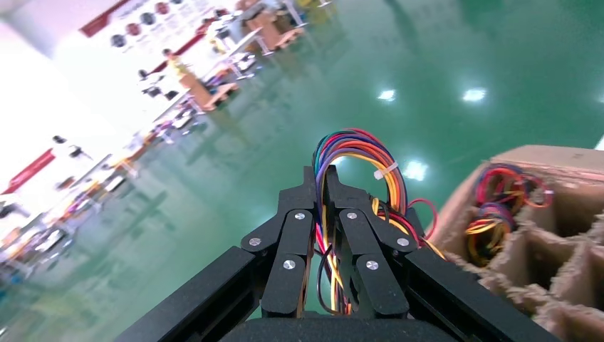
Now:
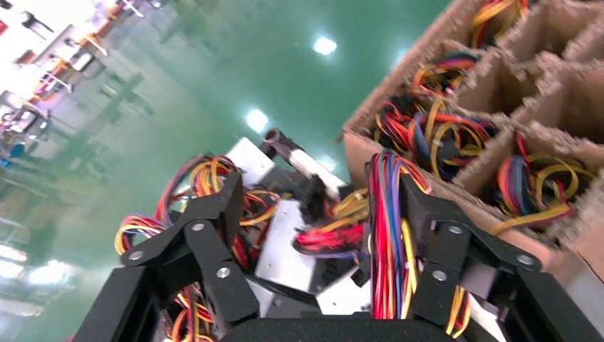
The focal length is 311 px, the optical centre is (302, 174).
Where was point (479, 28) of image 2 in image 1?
[473, 236]
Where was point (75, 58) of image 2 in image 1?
[108, 181]
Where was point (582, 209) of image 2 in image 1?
out of view
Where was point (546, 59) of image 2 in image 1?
[536, 292]
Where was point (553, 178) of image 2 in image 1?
out of view
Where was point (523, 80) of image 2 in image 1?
[520, 302]
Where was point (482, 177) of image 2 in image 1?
out of view
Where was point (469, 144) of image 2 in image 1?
out of view
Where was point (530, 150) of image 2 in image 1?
out of view
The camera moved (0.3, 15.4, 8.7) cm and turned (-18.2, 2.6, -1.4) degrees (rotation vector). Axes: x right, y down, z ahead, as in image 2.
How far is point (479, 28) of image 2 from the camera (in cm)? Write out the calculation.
Same point in image 1: (473, 236)
Lens distortion: small
Without the rotation = (473, 236) rotated by (18.2, -2.6, 1.4) degrees = (452, 140)
Shift in y = 140 - 28 = 112 px
Pixels from centre = 140 - 174 = -34 px
Depth = (focal length × move down - pixels from centre × move ahead) / shift = (311 × 15.4 - (-34) × 8.7) / 112 = (4789.4 - (-295.8)) / 112 = 5085.2 / 112 = 45.4 cm
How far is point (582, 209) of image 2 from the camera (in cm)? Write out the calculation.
Same point in image 1: out of view, so can't triangulate
Depth ≈ 23.8 cm
